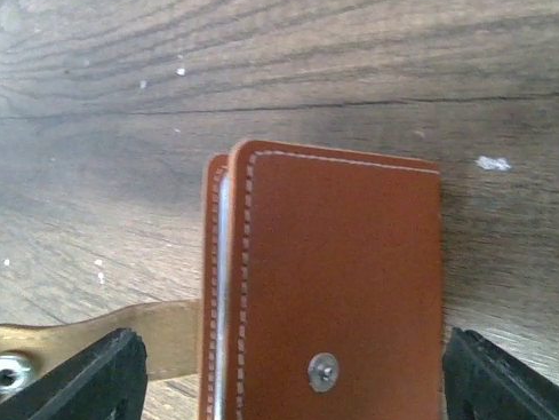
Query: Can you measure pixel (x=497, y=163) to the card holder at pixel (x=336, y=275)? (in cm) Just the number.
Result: 6.3
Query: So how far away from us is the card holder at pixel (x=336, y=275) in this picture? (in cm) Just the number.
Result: 11.3
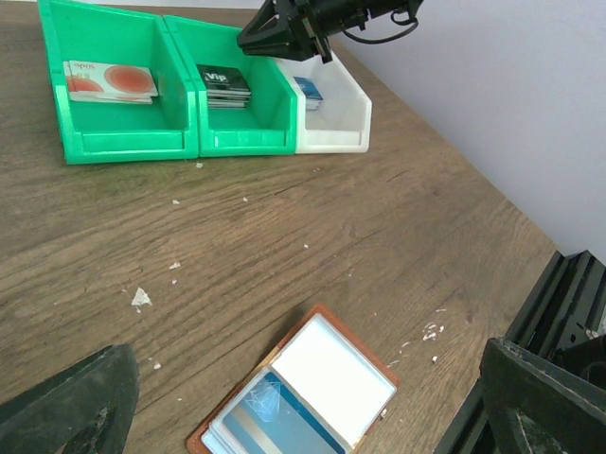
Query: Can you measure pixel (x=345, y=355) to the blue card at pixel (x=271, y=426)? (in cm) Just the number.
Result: 8.5
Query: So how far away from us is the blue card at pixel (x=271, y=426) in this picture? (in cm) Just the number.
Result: 27.6
